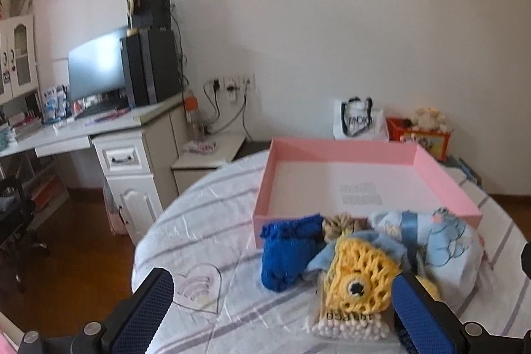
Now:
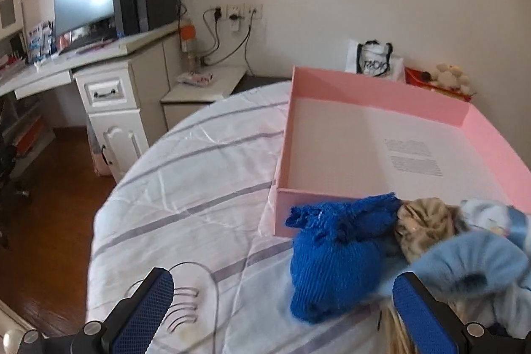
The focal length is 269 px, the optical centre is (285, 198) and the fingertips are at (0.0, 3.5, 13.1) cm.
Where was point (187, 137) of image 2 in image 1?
[200, 194]
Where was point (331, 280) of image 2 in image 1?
[282, 260]
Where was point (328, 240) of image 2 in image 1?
[277, 237]
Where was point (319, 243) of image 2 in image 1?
[273, 239]
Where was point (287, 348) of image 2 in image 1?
[260, 304]
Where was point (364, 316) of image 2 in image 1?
[308, 287]
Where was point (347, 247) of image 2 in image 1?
[288, 240]
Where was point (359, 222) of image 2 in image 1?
[298, 229]
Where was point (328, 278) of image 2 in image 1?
[277, 257]
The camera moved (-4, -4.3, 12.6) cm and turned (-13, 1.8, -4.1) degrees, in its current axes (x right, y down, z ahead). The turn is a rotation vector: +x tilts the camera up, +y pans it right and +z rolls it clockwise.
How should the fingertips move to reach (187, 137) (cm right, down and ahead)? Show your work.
Match in image 1: (200, 194)
Lens distortion: too large to triangulate
Depth by eye: about 27.0 cm
Right of the camera: about -10.6 cm
Down from the camera: about -6.6 cm
Offset = (right, down, depth) - fingertips = (-10.6, -6.6, 27.0) - (0.0, 3.5, 13.1) = (-10.6, -10.1, 13.9) cm
Between the fingers? no
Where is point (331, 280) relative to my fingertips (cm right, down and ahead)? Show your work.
Match in image 1: (282, 260)
Lens distortion: small
Corrected for the turn = (282, 260) rotated by (13, -1.8, 4.1) degrees = (272, 197)
Parallax in y = 197 - 280 = -83 px
Pixels from centre = 197 - 198 = -1 px
Depth = (focal length * move down - pixels from centre * move ahead) / parallax = (269 * (-4.3) - (-1) * 12.6) / (-83) = (-1156.7 - (-12.6)) / (-83) = -1144.1 / (-83) = 13.8 cm
Right of the camera: about 2.5 cm
Down from the camera: about 4.4 cm
Offset = (right, down, depth) - fingertips = (2.5, 4.4, 13.8) - (0.0, 3.5, 13.1) = (2.5, 0.9, 0.7) cm
Between the fingers? maybe
